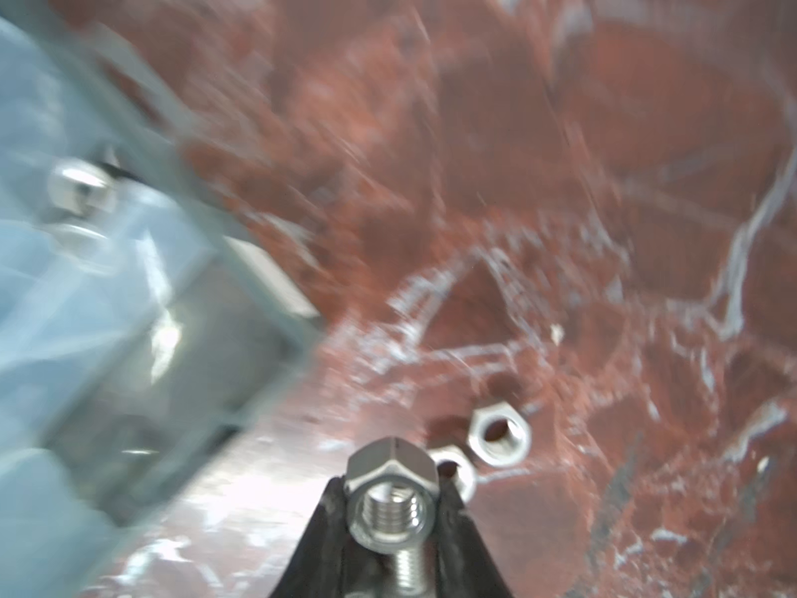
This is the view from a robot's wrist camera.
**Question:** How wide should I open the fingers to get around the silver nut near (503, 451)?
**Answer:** About 0.025 metres.

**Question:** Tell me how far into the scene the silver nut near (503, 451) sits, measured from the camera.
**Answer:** About 0.146 metres.

